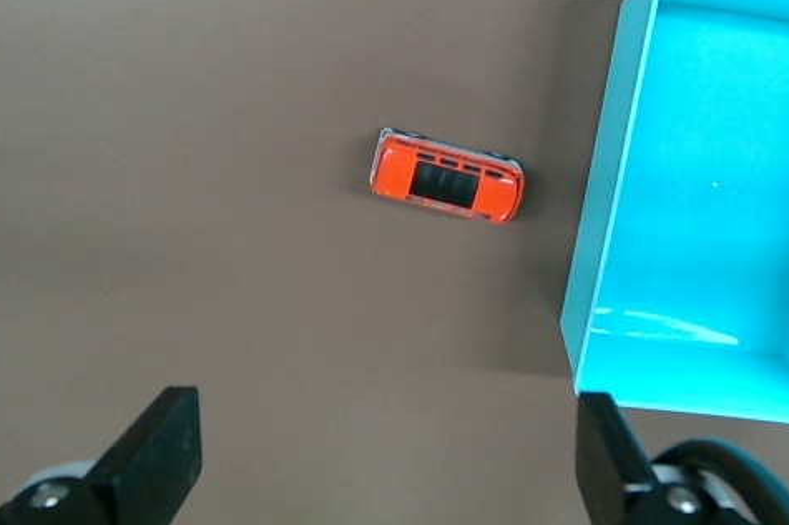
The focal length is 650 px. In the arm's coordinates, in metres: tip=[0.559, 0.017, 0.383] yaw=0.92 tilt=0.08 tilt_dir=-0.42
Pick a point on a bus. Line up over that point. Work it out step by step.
Bus: pixel (445, 178)
Spot straight below the gripper: (409, 166)
Error right in the picture: about 0.027 m
Error up in the picture: about -0.009 m
Picture right, in the arm's axes = (cos(yaw), sin(yaw)) = (cos(0.92), sin(0.92)) = (0.606, 0.796)
Picture up, in the arm's axes = (-sin(yaw), cos(yaw)) = (-0.796, 0.606)
Move = error right * picture right + error up * picture up = 0.027 * (0.606, 0.796) + (-0.009) * (-0.796, 0.606) = (0.024, 0.016) m
Target = tip + move = (0.559, 0.017) + (0.024, 0.016) = (0.583, 0.033) m
Length of the move = sqrt(0.024^2 + 0.016^2) = 0.029 m
Lined up to begin with (within 0.02 m)? 0.029 >= 0.02, so no
